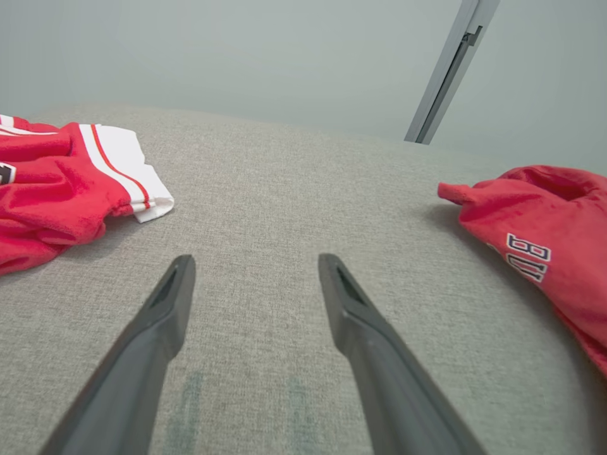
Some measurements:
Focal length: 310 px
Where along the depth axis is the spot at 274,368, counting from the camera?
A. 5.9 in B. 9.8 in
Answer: A
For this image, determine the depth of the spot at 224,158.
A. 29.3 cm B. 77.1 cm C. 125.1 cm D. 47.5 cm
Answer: A
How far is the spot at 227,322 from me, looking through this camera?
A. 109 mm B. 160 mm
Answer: B
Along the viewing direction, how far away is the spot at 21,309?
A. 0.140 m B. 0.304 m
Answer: A
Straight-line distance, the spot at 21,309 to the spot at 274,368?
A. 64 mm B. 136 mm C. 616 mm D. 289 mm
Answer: B
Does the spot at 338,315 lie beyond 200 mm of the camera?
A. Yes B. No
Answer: B
